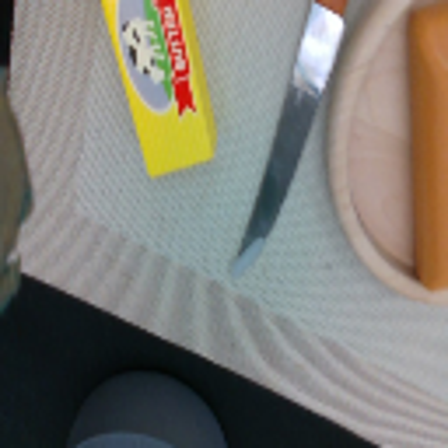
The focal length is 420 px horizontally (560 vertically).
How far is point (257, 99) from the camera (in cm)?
23.6
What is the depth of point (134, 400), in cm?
27.5
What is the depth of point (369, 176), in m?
0.26
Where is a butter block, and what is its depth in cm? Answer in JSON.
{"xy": [159, 50], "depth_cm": 21.5}
